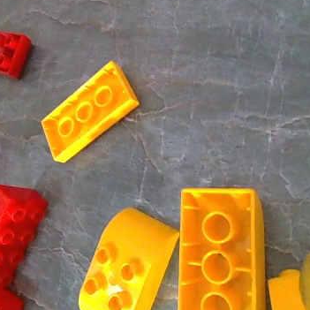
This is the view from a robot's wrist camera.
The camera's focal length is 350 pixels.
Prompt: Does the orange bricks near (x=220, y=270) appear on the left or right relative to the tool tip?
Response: right

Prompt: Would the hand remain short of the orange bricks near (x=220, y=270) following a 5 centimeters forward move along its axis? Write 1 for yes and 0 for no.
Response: 0

